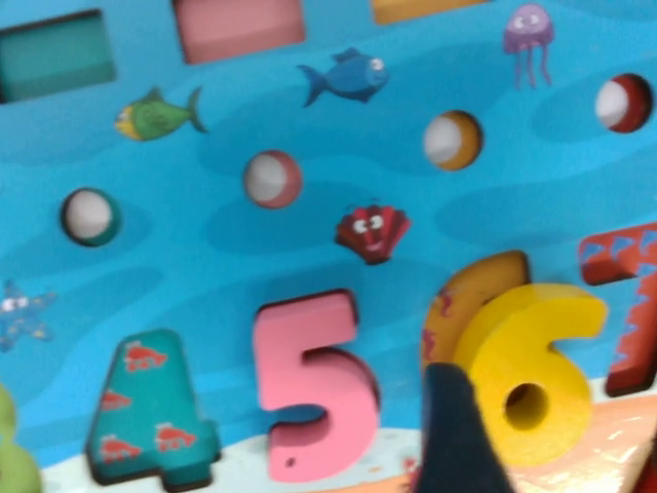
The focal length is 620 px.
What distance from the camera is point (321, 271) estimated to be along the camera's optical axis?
13.3cm

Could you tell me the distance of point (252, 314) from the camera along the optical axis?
0.135m

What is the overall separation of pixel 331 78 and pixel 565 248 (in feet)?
0.202

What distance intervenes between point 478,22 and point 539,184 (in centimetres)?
3.5

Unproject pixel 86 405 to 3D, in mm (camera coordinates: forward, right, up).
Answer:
(138, -53, -34)

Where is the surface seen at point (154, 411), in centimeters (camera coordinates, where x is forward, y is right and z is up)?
(14.0, -3.9, -3.6)

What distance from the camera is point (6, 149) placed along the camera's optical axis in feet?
0.412

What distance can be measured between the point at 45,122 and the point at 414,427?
102 millimetres

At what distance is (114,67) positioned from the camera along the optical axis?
124mm

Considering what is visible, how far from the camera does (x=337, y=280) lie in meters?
0.134

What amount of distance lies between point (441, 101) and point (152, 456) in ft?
0.331

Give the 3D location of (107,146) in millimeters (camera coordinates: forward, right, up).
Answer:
(126, -45, 21)

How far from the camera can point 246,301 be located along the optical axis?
13.4 centimetres

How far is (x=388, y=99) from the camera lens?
5.01 inches

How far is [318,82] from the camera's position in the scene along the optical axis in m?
0.126

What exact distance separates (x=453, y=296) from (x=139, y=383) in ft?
0.235

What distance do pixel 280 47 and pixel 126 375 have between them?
0.077 meters

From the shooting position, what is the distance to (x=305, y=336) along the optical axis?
129 millimetres
